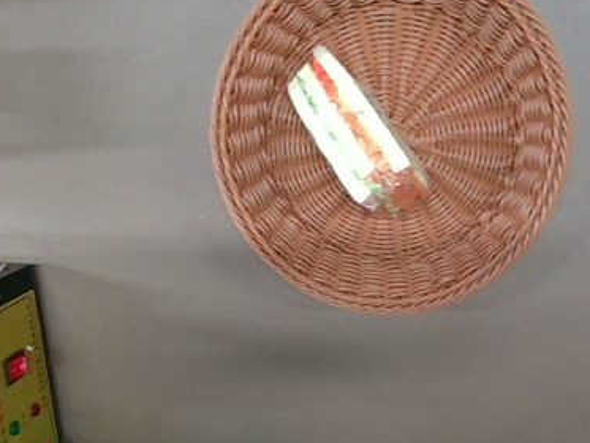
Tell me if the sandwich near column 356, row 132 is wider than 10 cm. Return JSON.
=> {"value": false}
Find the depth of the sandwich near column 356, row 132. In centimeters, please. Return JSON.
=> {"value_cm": 45.2}
